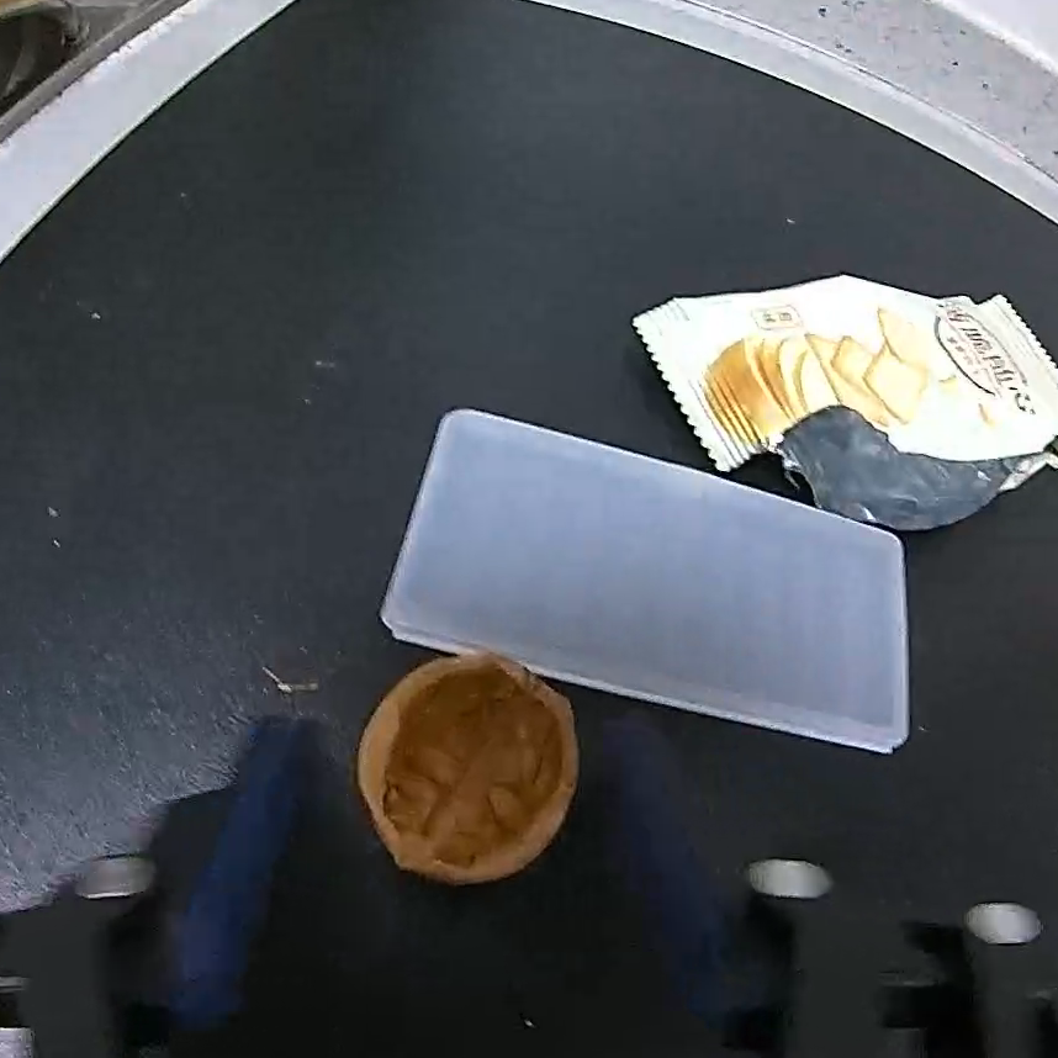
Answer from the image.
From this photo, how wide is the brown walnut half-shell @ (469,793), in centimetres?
3.6 centimetres
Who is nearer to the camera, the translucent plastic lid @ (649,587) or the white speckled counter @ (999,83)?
the translucent plastic lid
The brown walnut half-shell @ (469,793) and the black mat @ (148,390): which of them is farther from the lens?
the black mat
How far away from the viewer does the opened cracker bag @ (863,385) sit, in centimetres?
14.8 centimetres
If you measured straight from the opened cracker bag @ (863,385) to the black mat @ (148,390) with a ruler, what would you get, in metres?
0.161 metres
